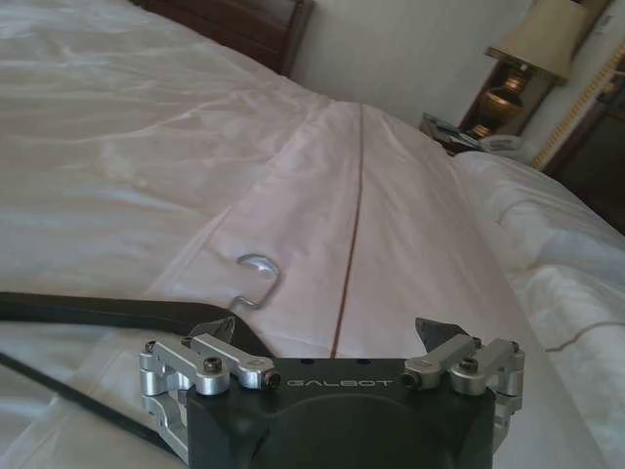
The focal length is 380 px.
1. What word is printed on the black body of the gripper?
GALBOT
2. distance camera the silver hook @ x=262, y=267
Give it in cm. Answer in a sentence.
The silver hook @ x=262, y=267 sits 44.3 cm from the camera.
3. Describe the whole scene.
The view looks across a bed with pale, slightly wrinkled bedding, where a dark hanger with a metal hook is lying. A robot gripper is at the bottom of the view. In the background there is a wooden headboard, a light wall, and a lit-looking corner with a shaded lamp, with more white bedding to the right.
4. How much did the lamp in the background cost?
Can't tell from the photo.
